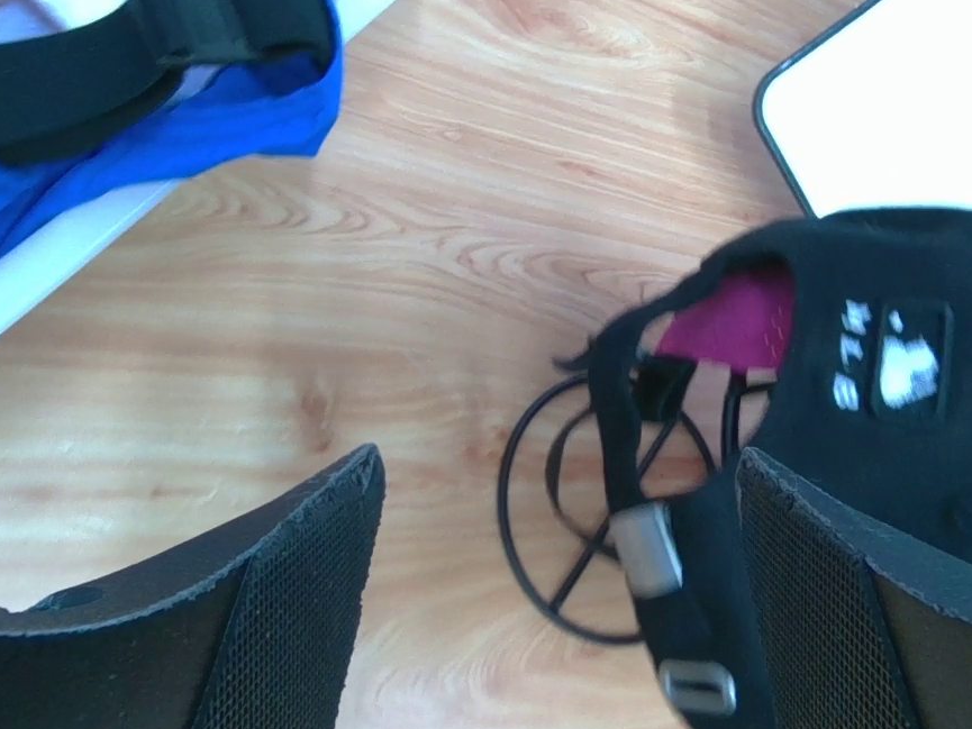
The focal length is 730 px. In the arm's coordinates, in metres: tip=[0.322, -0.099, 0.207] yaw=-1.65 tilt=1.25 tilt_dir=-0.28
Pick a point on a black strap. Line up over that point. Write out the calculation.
Black strap: at (25, 100)
Spot straight below the gripper: (328, 542)
Gap right in the picture ≈ -0.110 m
Gap up in the picture ≈ 0.077 m
Picture right, in the arm's axes = (cos(yaw), sin(yaw)) = (cos(-1.65), sin(-1.65)) = (-0.079, -0.997)
Picture up, in the arm's axes = (-sin(yaw), cos(yaw)) = (0.997, -0.079)
Move = gap right * picture right + gap up * picture up = -0.110 * (-0.079, -0.997) + 0.077 * (0.997, -0.079) = (0.085, 0.104) m
New position = tip + move = (0.322, -0.099) + (0.085, 0.104) = (0.407, 0.005) m
Length of the move = sqrt(0.085^2 + 0.104^2) = 0.134 m
Already lined up (within 0.02 m)? 0.134 >= 0.02, so no
